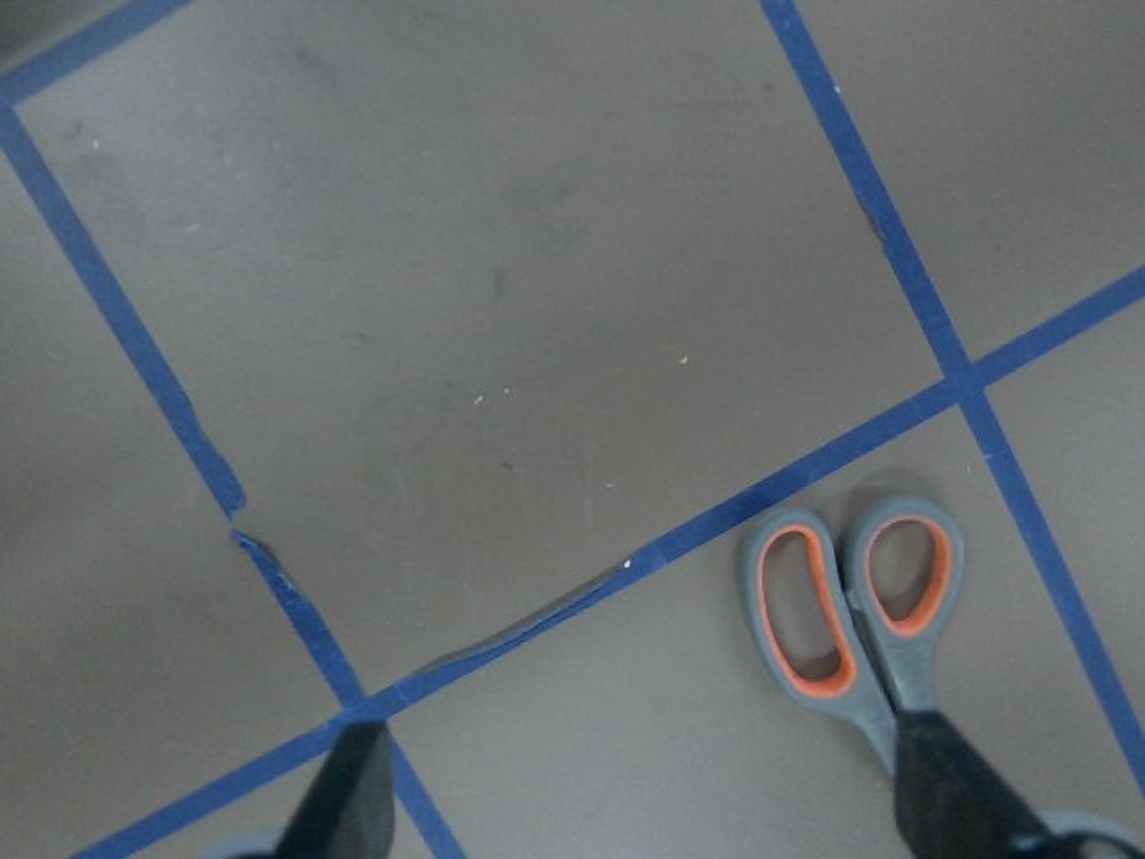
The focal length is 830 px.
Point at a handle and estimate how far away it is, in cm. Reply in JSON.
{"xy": [900, 643], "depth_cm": 28.4}
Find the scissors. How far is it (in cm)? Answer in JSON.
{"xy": [881, 675], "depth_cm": 29.1}
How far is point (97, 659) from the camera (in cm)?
28.5
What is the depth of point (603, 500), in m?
0.285
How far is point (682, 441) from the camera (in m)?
0.284
